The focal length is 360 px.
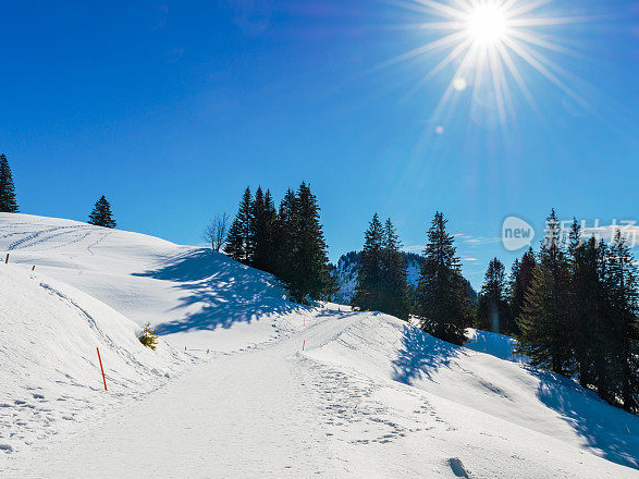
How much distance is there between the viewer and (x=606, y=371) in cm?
2851

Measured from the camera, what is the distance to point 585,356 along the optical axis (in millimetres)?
30209

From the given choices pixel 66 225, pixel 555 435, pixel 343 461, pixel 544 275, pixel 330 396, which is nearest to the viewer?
pixel 343 461

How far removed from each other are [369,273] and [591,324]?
28413 mm

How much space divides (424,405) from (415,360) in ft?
48.8

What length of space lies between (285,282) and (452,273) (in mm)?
23950

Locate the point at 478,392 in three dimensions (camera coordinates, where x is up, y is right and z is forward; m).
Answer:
(-9.82, 10.16, 23.41)

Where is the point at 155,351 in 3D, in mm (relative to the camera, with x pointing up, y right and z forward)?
(-6291, -9308, 19878)

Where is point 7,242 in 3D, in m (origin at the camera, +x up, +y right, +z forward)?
(-0.39, -44.63, 49.24)

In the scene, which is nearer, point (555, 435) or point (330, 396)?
point (330, 396)

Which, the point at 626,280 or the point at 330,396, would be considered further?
the point at 626,280

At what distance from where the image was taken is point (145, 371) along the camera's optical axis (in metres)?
16.2

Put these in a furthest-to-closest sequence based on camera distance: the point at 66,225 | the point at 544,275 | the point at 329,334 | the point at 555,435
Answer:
1. the point at 66,225
2. the point at 544,275
3. the point at 329,334
4. the point at 555,435

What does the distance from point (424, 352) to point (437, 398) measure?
573 inches

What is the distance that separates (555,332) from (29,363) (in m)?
37.1

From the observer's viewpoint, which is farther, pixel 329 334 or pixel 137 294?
pixel 137 294

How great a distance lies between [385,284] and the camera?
176 feet

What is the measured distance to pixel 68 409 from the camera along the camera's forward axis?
9686 mm

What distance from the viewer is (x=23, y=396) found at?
9652 millimetres

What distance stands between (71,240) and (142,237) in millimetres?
12661

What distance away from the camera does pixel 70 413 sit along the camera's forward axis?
9.50 metres

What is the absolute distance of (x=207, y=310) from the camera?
3683 cm

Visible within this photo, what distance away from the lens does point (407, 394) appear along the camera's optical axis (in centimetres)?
1386
